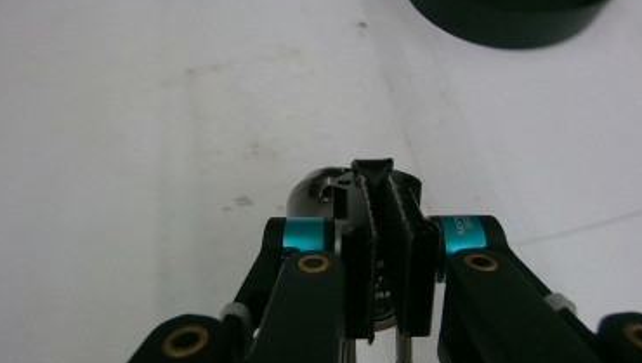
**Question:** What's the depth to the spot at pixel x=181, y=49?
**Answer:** Roughly 25.4 cm

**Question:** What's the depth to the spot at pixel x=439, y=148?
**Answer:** Roughly 21.8 cm

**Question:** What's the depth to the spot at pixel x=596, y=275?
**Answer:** Roughly 18.6 cm

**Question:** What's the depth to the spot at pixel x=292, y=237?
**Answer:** Roughly 8.7 cm

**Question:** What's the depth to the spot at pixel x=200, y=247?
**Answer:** Roughly 19.9 cm

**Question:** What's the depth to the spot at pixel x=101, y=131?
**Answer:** Roughly 23.0 cm

